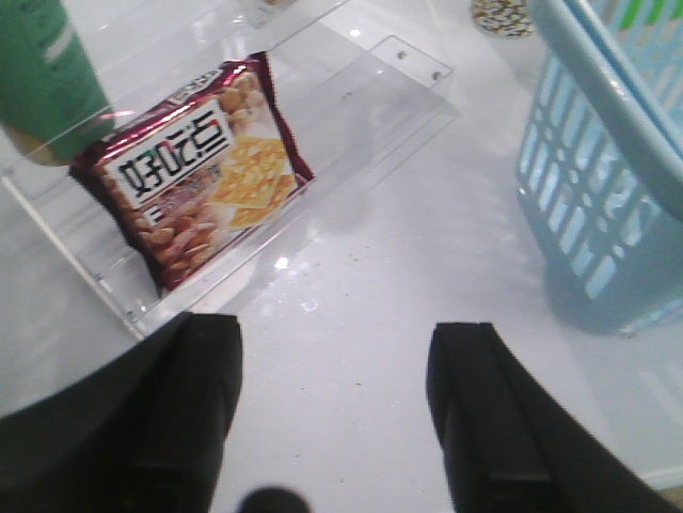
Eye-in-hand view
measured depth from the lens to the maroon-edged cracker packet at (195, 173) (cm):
35
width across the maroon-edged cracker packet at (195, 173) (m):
0.14
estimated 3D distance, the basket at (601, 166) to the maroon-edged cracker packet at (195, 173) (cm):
25
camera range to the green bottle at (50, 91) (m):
0.30
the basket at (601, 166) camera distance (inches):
12
